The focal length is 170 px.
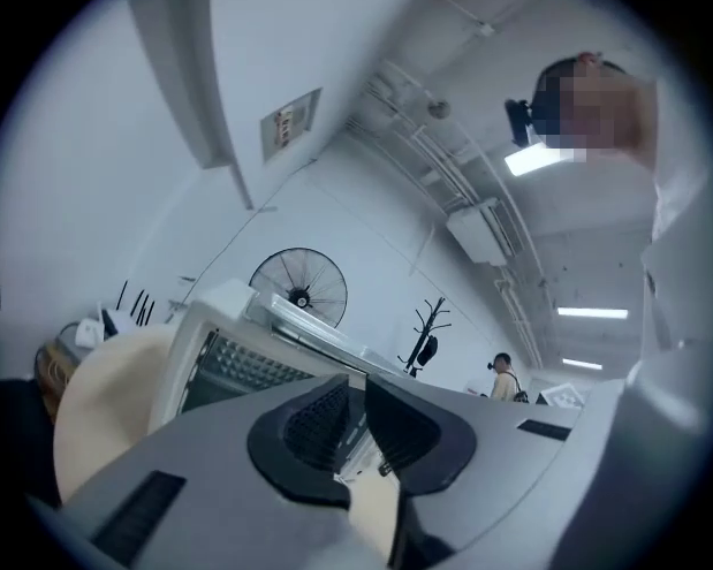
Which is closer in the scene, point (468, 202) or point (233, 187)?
point (233, 187)

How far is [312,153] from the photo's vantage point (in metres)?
1.64

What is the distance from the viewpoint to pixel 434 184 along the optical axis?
82.52 inches

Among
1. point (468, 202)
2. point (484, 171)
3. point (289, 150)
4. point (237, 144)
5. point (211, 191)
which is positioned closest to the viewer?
point (237, 144)

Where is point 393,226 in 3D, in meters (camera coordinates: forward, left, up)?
(2.061, -0.455, 0.729)

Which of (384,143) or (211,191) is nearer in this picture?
(211,191)

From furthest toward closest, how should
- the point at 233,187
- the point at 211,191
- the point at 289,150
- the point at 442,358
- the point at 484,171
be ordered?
the point at 442,358 → the point at 484,171 → the point at 289,150 → the point at 233,187 → the point at 211,191

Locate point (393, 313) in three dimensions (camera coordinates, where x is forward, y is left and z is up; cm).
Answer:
(203.7, -44.1, -34.6)

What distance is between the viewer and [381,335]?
1.98 m

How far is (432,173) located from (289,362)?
2532mm

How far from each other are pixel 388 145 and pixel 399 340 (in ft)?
8.15

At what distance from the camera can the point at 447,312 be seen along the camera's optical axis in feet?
7.71

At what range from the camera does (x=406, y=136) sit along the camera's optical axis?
1.62m

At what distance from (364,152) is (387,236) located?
45.75 inches

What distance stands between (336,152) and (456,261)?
2280 mm

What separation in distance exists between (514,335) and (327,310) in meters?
4.55

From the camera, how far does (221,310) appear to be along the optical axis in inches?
5.57

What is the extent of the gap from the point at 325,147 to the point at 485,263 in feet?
10.22

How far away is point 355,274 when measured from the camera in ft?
6.13

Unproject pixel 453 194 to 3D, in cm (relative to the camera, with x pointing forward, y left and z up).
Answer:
(203.9, -132.3, 125.2)

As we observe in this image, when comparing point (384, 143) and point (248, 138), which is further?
point (384, 143)

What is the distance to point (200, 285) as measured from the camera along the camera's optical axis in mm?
1270

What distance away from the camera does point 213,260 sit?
132.5 cm
